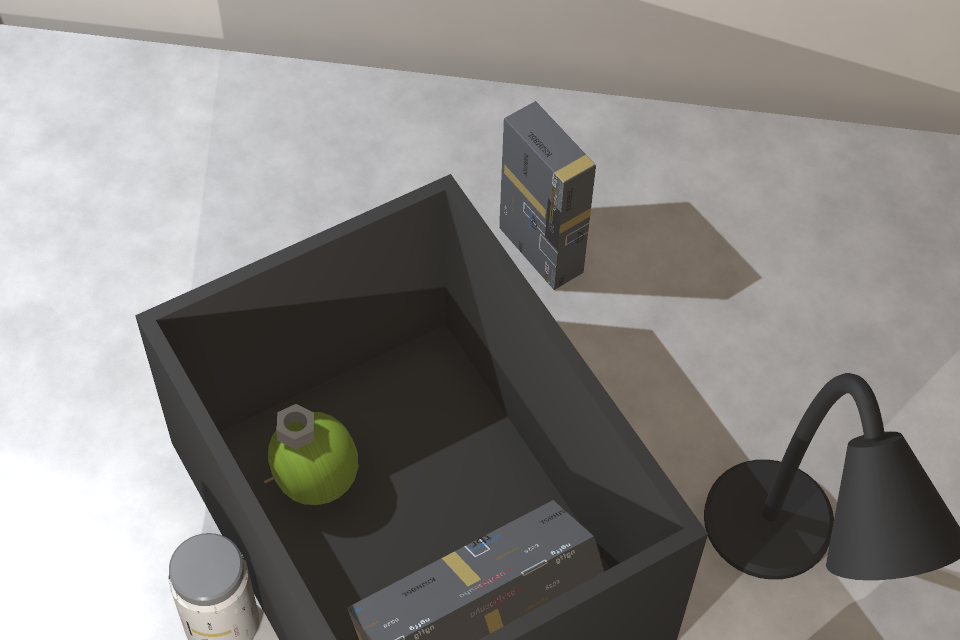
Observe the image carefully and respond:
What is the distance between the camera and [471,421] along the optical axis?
1593mm

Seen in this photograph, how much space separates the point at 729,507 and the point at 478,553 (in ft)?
0.808

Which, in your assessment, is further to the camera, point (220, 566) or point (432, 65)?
point (432, 65)

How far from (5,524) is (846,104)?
967mm

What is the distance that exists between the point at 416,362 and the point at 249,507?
14.27 inches

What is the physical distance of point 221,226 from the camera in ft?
5.626

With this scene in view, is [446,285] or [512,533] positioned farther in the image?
[446,285]

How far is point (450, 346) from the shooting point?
64.47 inches

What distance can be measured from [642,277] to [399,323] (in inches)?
10.17

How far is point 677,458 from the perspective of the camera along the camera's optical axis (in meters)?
1.578

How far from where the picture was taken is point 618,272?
1.692 m

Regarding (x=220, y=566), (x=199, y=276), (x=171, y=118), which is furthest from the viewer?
(x=171, y=118)

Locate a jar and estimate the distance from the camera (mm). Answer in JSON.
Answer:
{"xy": [213, 589], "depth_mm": 1367}

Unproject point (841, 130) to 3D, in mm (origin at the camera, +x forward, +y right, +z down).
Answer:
(1796, 385, -202)

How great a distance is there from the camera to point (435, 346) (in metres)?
1.637

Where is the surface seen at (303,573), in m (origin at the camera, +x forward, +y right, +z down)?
(1.506, -0.158, 0.226)

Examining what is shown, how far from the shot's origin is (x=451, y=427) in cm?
158.9

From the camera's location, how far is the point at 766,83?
1804mm
